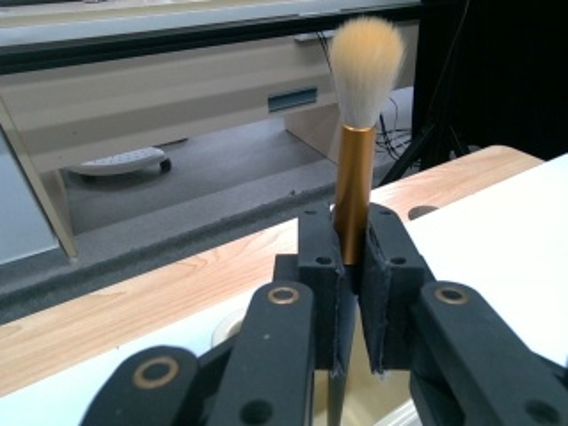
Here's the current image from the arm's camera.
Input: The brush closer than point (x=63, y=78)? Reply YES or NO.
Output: YES.
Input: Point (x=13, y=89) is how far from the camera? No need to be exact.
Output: Roughly 42 inches.
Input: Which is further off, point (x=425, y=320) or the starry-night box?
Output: Not found.
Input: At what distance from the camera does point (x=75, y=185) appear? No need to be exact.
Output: Roughly 69 inches.
